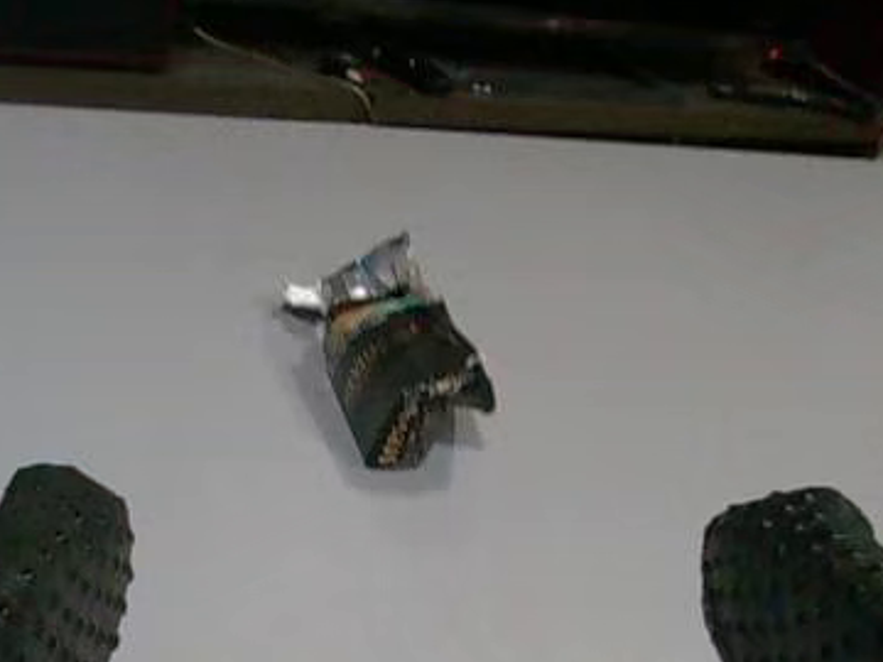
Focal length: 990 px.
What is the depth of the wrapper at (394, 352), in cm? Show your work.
True span: about 4.5 cm
Endpoints: (330, 386), (454, 321)
Apparent span = sqrt((454 - 330)^2 + (386 - 321)^2) = 140 px
Depth = focal length * true span / apparent span = 990 * 4.5 / 140 = 31.8 cm
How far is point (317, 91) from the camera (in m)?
1.091
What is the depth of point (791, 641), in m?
0.086
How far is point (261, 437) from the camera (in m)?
0.295
